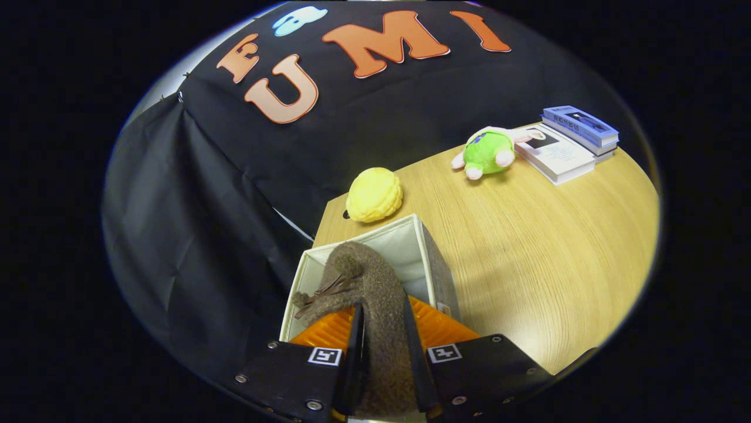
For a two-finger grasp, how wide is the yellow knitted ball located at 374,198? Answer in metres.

0.145 metres wide.

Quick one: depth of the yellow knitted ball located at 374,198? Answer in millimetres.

Roughly 463 millimetres.

